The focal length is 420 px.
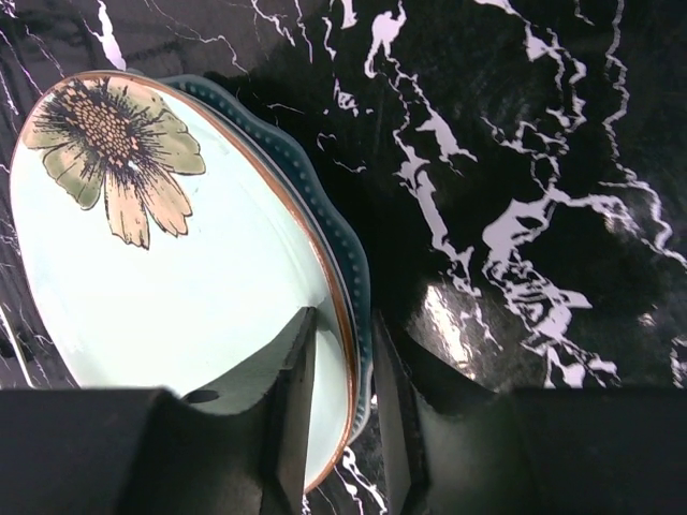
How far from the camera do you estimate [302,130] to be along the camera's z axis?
6.47 inches

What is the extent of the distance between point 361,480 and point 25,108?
281 mm

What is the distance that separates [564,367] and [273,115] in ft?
0.479

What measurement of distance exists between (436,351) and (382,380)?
6.4 centimetres

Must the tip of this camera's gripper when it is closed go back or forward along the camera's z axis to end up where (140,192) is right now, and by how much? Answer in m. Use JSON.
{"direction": "forward", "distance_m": 0.025}

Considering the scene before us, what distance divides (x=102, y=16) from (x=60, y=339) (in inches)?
6.78

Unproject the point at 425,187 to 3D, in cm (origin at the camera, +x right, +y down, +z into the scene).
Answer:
(2.8, -2.7, 15.0)

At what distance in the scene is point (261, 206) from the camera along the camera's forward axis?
141 millimetres

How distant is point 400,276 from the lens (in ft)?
0.549

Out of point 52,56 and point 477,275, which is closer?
point 477,275

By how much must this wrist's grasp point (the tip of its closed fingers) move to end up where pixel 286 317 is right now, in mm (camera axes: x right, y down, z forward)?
(-22, 2, 12)

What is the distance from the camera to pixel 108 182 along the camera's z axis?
17.9 centimetres

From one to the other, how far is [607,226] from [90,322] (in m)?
0.249

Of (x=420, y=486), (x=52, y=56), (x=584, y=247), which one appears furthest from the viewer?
(x=52, y=56)

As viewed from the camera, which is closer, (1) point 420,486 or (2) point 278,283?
(1) point 420,486

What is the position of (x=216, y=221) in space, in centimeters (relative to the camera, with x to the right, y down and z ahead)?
(-5.0, -1.5, 15.9)

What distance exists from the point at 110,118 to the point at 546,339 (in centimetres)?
18.3

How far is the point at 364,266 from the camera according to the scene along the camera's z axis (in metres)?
0.146

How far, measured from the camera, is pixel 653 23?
0.354ft

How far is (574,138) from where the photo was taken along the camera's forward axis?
125mm

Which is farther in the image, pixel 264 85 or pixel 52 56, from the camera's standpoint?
pixel 52 56

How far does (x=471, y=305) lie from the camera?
6.23 inches

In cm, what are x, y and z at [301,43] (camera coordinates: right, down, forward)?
(-1.7, -8.0, 15.2)

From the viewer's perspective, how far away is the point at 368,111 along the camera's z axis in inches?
5.90

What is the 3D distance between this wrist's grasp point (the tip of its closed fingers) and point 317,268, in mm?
22

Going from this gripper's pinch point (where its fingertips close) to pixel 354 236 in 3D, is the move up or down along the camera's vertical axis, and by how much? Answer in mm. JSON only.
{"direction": "up", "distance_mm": 28}

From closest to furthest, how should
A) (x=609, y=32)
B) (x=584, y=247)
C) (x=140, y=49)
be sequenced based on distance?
(x=609, y=32), (x=584, y=247), (x=140, y=49)
